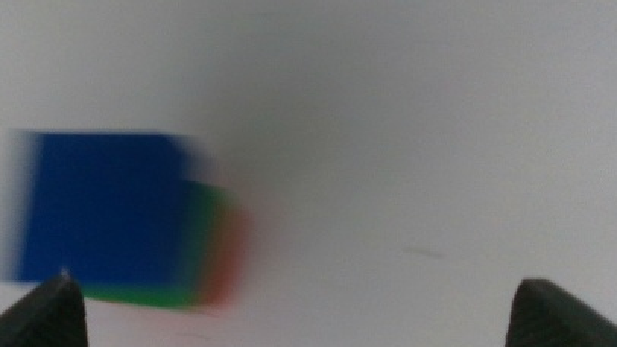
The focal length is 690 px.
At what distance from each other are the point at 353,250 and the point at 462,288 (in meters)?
0.06

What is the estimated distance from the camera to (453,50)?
392 millimetres

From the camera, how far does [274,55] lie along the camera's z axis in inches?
15.38

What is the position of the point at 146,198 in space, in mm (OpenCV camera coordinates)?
(-57, 9, 238)

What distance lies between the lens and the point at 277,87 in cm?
38.7

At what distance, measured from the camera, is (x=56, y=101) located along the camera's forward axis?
0.38 metres

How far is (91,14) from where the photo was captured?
391 millimetres

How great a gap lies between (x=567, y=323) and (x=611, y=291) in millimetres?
297

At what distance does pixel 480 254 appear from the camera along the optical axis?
1.225 feet

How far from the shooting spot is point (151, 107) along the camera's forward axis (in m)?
0.38

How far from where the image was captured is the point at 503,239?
0.38m

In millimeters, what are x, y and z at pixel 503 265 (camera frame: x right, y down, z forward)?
(102, 48, 373)

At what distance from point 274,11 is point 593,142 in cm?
18.8

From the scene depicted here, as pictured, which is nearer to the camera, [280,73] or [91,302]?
[91,302]

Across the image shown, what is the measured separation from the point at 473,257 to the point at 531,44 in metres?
0.12

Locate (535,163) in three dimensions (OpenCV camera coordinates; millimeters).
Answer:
(121, -6, 381)

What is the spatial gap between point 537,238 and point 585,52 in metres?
0.11

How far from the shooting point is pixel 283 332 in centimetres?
36.5

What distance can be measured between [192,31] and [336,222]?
0.14 meters
